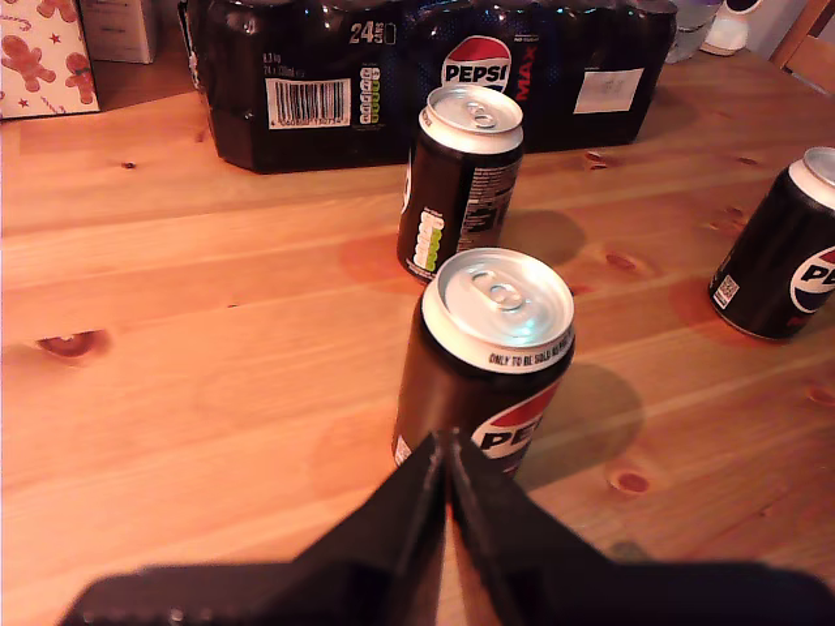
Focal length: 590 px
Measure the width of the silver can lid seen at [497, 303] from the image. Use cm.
5.7 cm wide.
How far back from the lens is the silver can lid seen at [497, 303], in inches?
8.8 in.
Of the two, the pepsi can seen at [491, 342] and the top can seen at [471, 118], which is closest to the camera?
The pepsi can, it seems.
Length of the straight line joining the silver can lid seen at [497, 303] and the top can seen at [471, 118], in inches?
Roughly 5.7 in.
